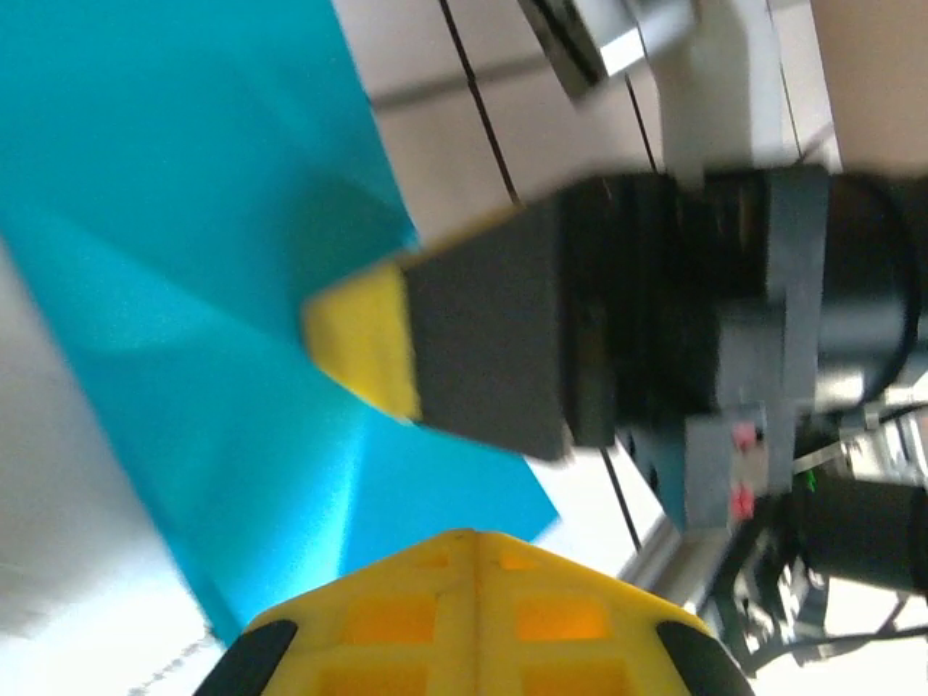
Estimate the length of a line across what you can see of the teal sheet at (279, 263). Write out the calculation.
Actual size ≈ 9.5 cm
Opposite edges: (68, 357), (403, 209)
Size in the image = √((403 − 68)² + (357 − 209)²) = 366 px
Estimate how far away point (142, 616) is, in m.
0.122
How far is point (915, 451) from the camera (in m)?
0.495
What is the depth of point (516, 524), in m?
0.198
